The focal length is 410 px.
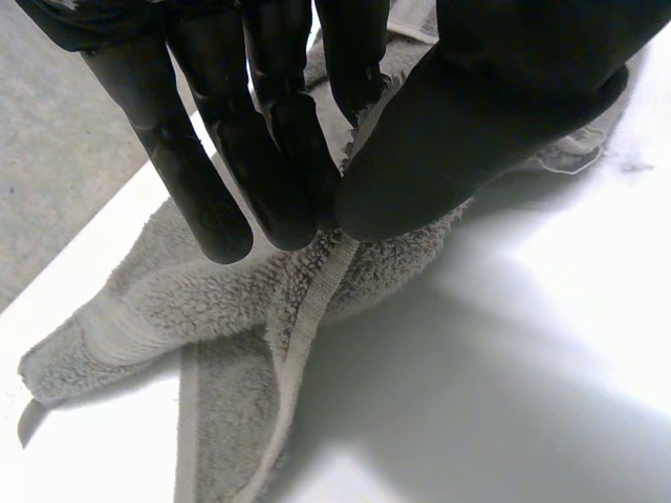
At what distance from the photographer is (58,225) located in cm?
61.5

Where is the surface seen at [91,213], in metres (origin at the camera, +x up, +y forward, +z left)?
(0.065, 0.638, 0.382)

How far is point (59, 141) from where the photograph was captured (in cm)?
59.6

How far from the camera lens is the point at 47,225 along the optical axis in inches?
23.90

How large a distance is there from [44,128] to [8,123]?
3.9 centimetres

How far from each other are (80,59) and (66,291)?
13.52 inches

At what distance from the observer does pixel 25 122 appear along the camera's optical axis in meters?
0.57

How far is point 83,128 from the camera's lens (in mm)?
612

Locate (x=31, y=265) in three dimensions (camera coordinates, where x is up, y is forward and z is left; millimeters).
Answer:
(-16, 604, 451)

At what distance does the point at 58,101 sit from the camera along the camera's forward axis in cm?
58.7

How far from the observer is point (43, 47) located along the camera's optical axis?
56.5 centimetres

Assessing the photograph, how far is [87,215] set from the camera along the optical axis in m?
0.64
